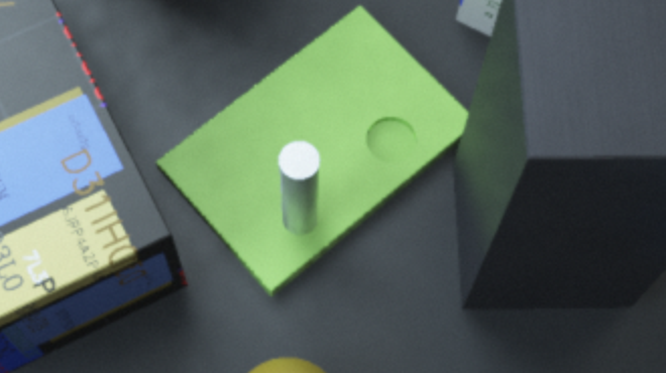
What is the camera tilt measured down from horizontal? 68 degrees
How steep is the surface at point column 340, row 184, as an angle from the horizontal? 0 degrees
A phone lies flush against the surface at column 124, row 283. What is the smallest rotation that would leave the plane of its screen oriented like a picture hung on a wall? 0 degrees
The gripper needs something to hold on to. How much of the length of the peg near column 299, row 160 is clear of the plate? 7 cm
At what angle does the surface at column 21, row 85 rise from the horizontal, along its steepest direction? 0 degrees
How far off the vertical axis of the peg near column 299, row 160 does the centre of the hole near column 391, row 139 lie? 6 cm
